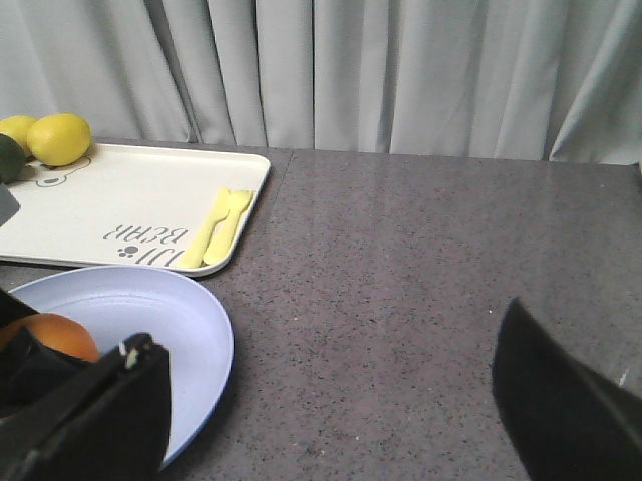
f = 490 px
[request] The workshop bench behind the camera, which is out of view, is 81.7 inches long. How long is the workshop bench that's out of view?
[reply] The workshop bench is 81.7 inches long.
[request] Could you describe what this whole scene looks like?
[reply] A dark speckled tabletop stretches out in front of a pale, pleated curtain. On the left are a round, pale plate and a cream tray with yellow utensils on it, and dark gripper fingers reach in from the lower edges. An orange round object sits by the gripper on the left, and yellow and dark green objects rest at the far left.
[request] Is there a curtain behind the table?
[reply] Yes, a pale curtain hangs along the back.
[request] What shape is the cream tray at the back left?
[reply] It looks rectangular with rounded corners.
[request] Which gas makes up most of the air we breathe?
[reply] Nitrogen makes up most of the air we breathe.
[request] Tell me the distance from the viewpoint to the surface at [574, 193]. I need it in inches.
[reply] 24.8
